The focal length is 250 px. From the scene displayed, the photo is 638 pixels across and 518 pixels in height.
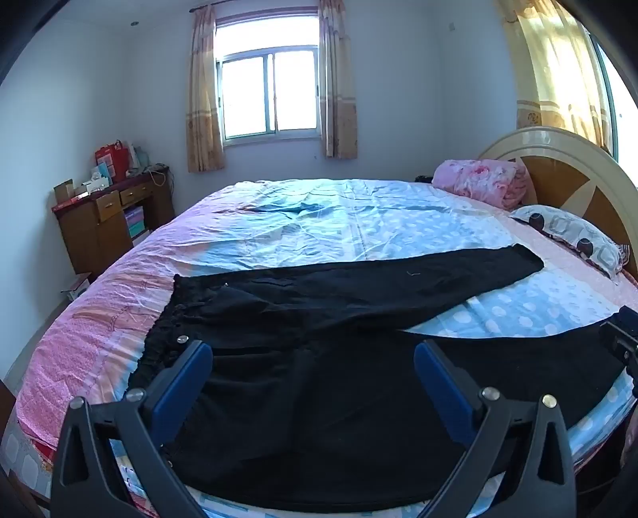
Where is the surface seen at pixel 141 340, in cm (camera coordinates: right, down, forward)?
(-26.1, 10.4, 29.7)

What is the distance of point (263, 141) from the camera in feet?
6.707

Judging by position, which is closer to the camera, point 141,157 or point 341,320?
point 341,320

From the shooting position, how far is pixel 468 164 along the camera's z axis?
3.680 ft

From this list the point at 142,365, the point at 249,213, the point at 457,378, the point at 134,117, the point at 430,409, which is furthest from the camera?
the point at 134,117

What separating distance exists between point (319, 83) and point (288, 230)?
6.341ft

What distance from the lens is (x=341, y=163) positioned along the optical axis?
7.007ft

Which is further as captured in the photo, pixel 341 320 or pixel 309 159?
pixel 309 159

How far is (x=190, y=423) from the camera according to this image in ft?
0.650

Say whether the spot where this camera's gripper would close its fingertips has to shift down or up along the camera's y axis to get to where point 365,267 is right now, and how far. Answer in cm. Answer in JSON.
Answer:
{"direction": "up", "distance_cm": 4.4}

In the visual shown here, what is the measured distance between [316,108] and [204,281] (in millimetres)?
2197

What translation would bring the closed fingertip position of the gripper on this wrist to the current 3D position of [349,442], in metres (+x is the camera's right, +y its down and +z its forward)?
(0.035, 0.126, 0.057)

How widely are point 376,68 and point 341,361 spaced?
2.531 meters

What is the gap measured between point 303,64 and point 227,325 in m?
2.525

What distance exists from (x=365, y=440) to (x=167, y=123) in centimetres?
281.0

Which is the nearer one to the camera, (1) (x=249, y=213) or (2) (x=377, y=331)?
(2) (x=377, y=331)

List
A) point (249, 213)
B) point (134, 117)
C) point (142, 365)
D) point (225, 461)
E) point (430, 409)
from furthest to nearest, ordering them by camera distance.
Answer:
point (134, 117)
point (249, 213)
point (142, 365)
point (430, 409)
point (225, 461)

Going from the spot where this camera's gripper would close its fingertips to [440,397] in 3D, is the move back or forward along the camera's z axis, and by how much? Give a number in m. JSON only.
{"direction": "back", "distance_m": 0.053}

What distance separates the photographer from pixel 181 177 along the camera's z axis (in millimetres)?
2123

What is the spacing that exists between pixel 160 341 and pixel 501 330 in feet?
1.672

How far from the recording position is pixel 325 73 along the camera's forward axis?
164.2cm

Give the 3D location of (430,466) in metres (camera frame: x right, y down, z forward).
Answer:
(0.111, 0.180, 0.152)

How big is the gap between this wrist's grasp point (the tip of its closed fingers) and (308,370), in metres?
0.146

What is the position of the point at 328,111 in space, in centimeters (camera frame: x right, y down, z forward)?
(14.5, -140.7, 179.4)

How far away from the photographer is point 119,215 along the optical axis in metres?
1.379

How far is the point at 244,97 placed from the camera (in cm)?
188.1

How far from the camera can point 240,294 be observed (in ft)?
1.223
